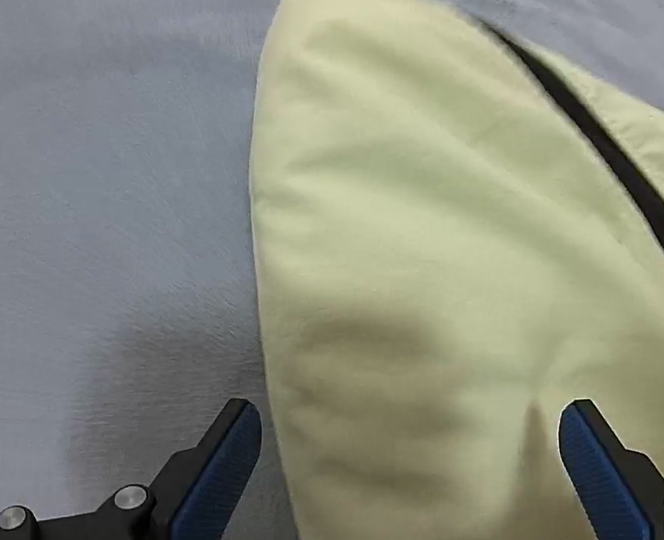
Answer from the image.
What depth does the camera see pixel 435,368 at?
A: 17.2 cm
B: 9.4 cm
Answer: A
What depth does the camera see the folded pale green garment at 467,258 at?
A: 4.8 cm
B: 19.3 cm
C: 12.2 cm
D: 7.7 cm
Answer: B
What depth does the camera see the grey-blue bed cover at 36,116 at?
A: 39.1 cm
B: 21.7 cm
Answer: B
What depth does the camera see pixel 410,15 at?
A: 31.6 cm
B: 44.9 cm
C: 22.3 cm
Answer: C
